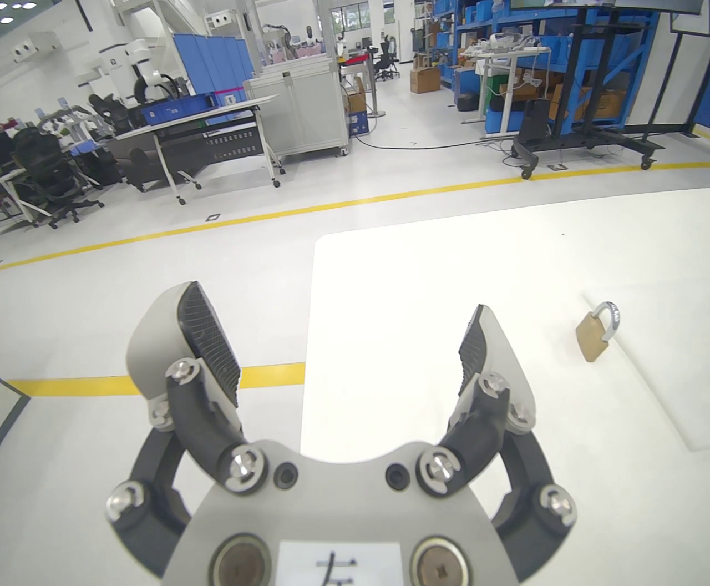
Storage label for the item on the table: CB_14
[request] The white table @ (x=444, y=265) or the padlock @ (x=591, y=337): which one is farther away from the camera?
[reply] white table
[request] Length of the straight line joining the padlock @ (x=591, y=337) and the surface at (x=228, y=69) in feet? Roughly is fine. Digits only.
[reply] 25
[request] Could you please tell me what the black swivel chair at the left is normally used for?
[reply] Sitting at a desk
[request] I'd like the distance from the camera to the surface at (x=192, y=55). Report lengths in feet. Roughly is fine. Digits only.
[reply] 16
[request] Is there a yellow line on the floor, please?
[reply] Yes, there is a yellow line on the floor.
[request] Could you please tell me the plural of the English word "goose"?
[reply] Geese
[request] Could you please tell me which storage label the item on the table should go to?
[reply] CB_14
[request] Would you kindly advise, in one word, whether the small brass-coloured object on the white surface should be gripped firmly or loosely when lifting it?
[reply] Firmly
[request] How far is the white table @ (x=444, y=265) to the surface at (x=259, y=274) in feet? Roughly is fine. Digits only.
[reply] 5
